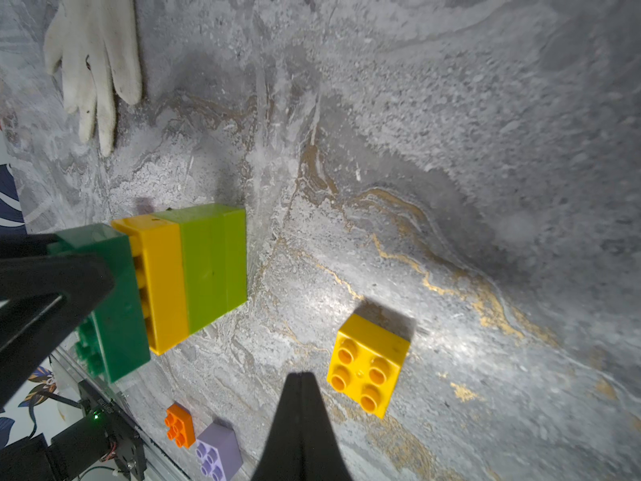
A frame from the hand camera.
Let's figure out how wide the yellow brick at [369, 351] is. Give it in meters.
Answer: Approximately 0.031 meters.
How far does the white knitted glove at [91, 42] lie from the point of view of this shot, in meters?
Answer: It's about 0.226 meters away.
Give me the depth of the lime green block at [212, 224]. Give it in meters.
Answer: 0.158 meters from the camera.
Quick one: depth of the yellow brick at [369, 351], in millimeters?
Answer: Somewhere near 126 millimeters.
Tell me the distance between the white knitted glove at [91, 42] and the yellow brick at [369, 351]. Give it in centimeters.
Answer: My estimate is 30.7 centimeters.
